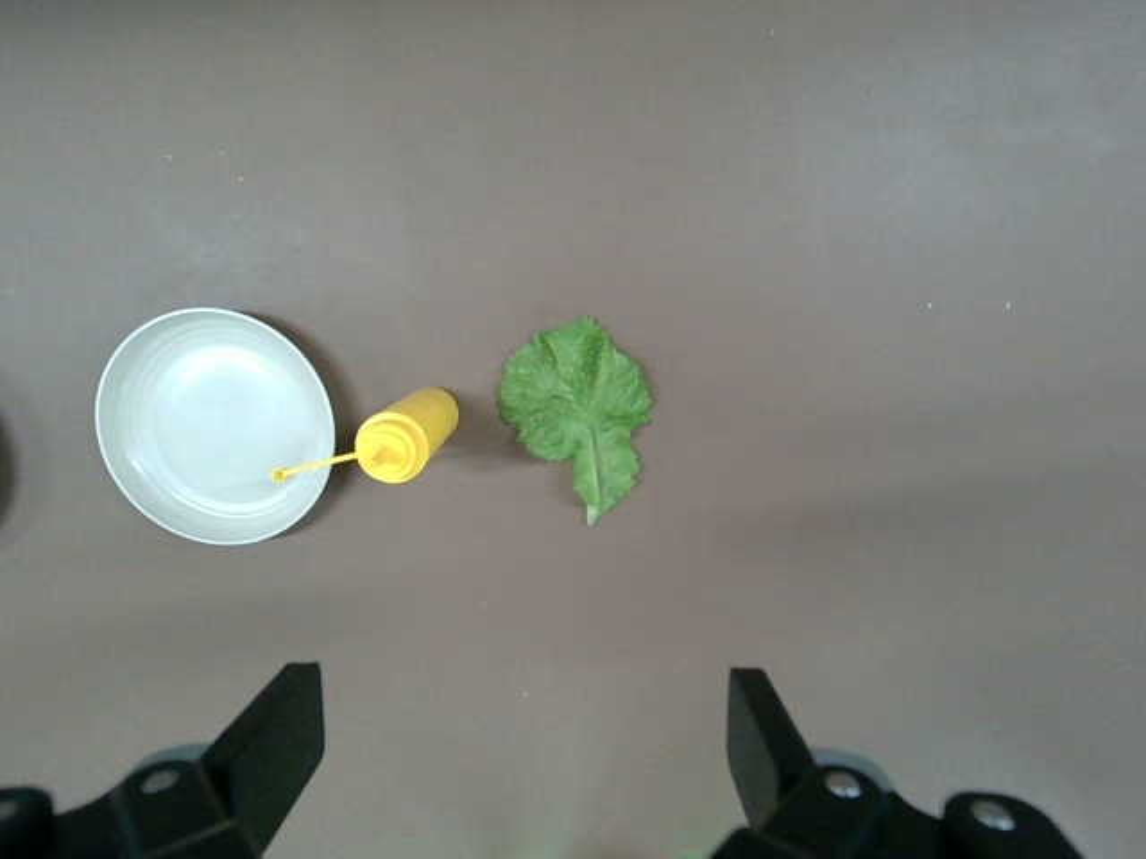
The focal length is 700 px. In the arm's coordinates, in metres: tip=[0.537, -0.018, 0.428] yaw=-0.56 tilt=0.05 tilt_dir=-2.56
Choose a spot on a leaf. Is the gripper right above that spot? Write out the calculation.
Leaf: pixel (575, 398)
Where the gripper would land: (568, 427)
Gap right in the picture ≈ 0.005 m
Gap up in the picture ≈ 0.023 m
Picture right, in the arm's axes = (cos(yaw), sin(yaw)) = (cos(-0.56), sin(-0.56)) = (0.847, -0.531)
Picture up, in the arm's axes = (-sin(yaw), cos(yaw)) = (0.531, 0.847)
Move = gap right × picture right + gap up × picture up = 0.005 × (0.847, -0.531) + 0.023 × (0.531, 0.847) = (0.016, 0.017) m
Goal = tip + move = (0.537, -0.018) + (0.016, 0.017) = (0.553, -0.001) m
Length of the move = √(0.016² + 0.017²) = 0.023 m
Lined up (within 0.02 m)? 0.023 ≥ 0.02, so no
